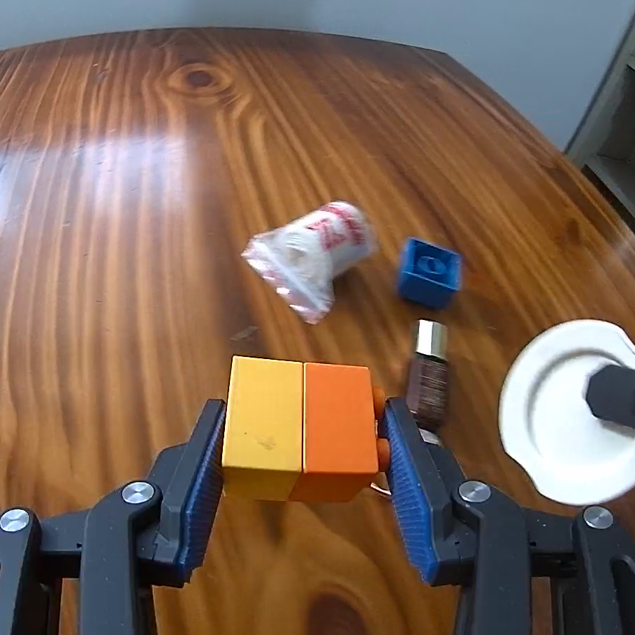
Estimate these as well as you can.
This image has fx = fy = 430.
Q: Which one is deeper in the image, the small brown bottle or the orange-yellow block seen at (341, 437)?
[1] the orange-yellow block
[2] the small brown bottle
A: [2] the small brown bottle
Q: Which one is deeper in the image, the blue brick or the white lid?
[1] the blue brick
[2] the white lid
A: [1] the blue brick
Q: Width of the orange-yellow block seen at (341, 437) please. (in mm)
A: 18 millimetres
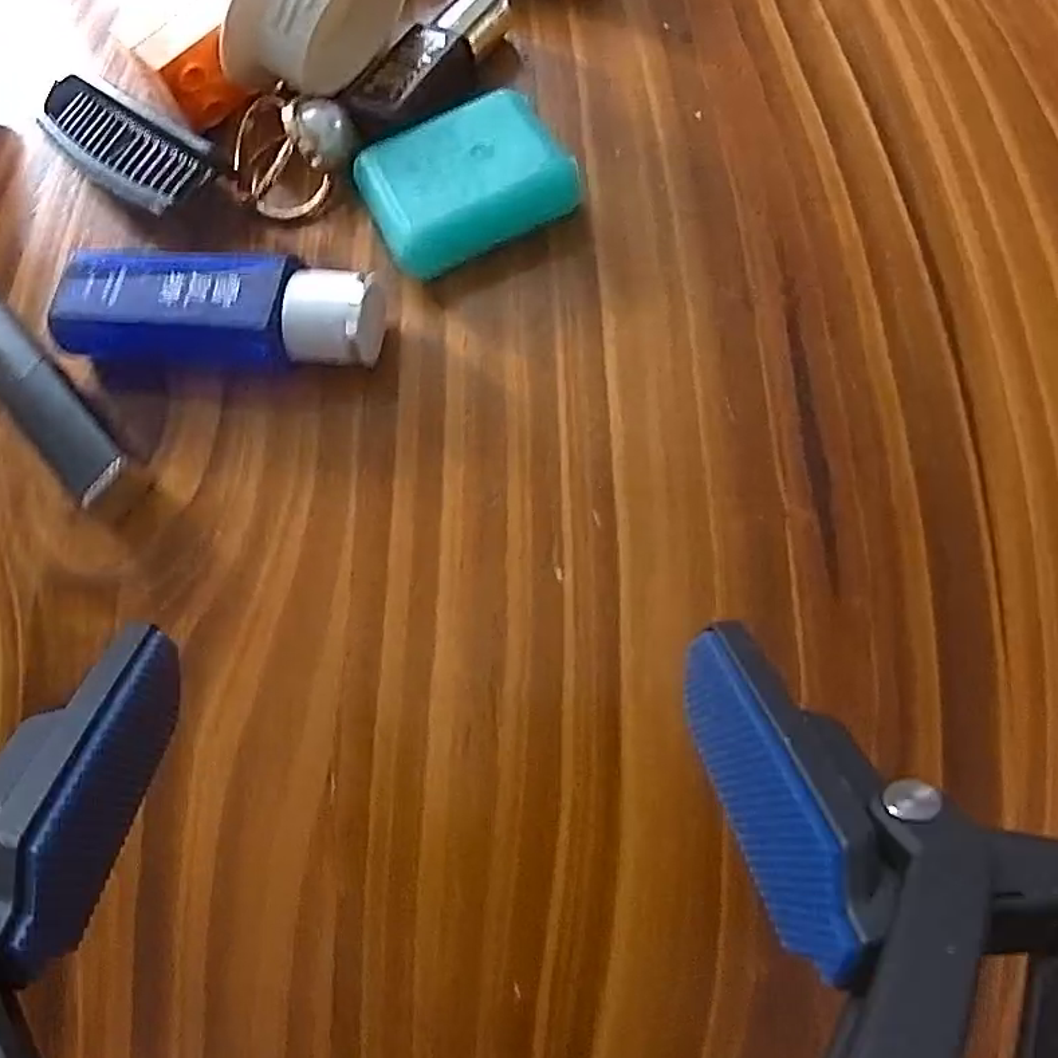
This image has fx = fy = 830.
Q: Width of the blue lotion bottle seen at (122, 309) please.
[1] 59 millimetres
[2] 28 millimetres
A: [2] 28 millimetres
